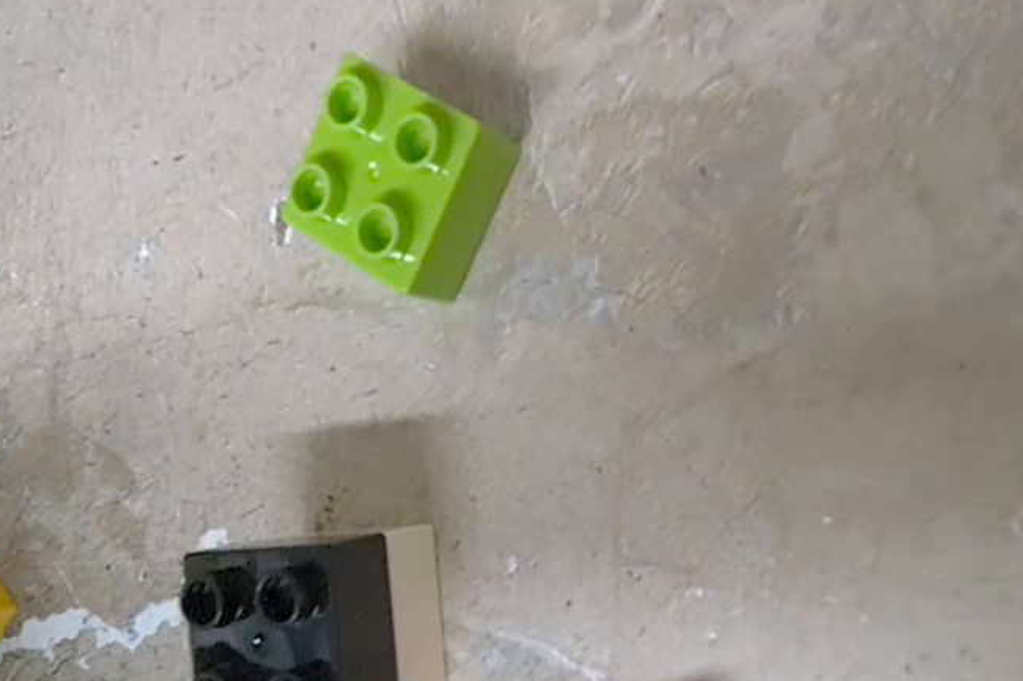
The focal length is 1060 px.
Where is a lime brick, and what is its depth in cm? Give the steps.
Position in the image: (397, 187)
Opposite edges: (311, 141), (485, 228)
Apparent size = √((485 − 311)² + (228 − 141)²) = 195 px
Actual size ≈ 3.6 cm
Depth = focal length × actual size / apparent size = 1060 × 3.6 / 195 = 19.6 cm
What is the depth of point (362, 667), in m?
0.187
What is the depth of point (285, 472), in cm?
22.9
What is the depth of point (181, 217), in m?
0.238
